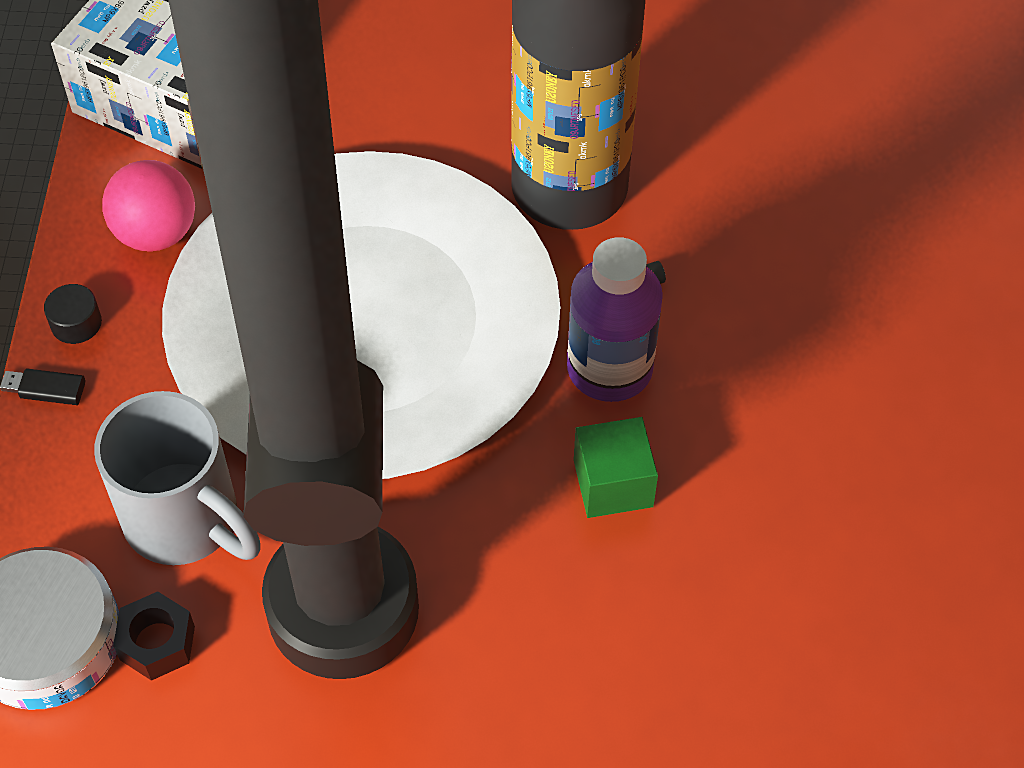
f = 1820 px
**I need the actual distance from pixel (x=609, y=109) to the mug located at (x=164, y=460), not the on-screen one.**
331 millimetres

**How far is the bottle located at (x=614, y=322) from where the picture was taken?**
1024 millimetres

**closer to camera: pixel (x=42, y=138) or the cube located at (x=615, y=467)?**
The cube located at (x=615, y=467)

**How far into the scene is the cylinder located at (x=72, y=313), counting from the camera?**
1099 millimetres

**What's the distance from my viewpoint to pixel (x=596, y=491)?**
1023 millimetres

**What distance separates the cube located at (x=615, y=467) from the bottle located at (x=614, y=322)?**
82 millimetres

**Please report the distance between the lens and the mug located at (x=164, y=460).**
1057 millimetres

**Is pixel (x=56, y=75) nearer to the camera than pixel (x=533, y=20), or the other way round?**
Pixel (x=533, y=20)

